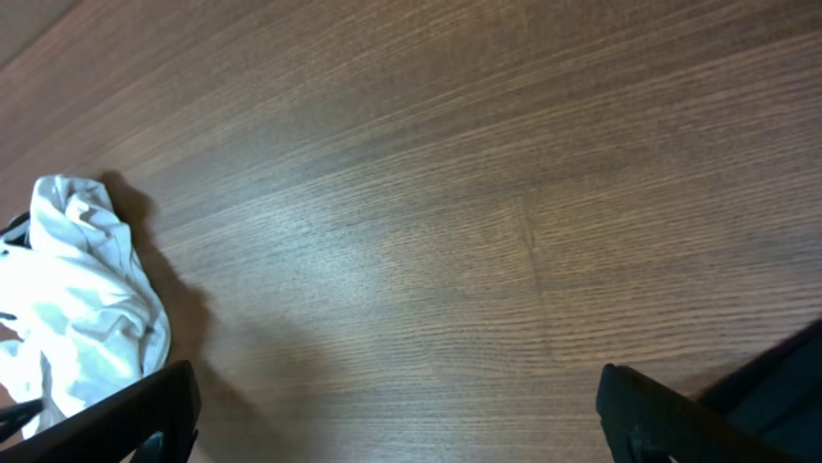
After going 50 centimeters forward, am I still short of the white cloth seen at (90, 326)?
No.
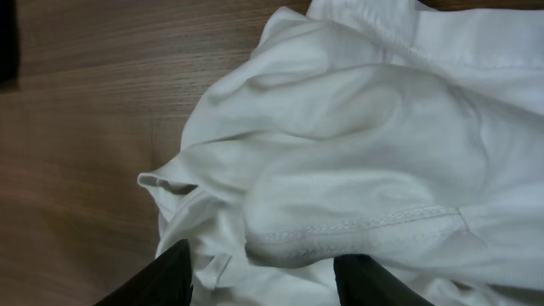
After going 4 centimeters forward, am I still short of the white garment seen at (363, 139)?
No.
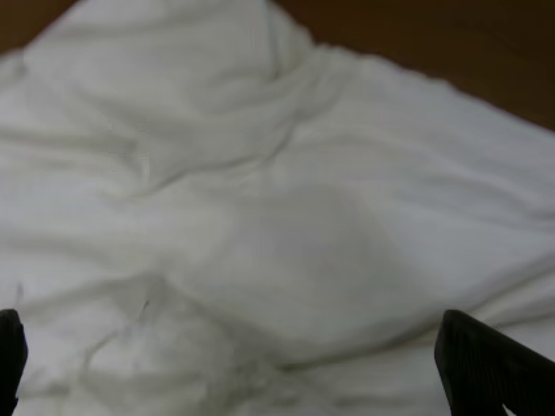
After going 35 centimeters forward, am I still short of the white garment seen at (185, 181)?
No.
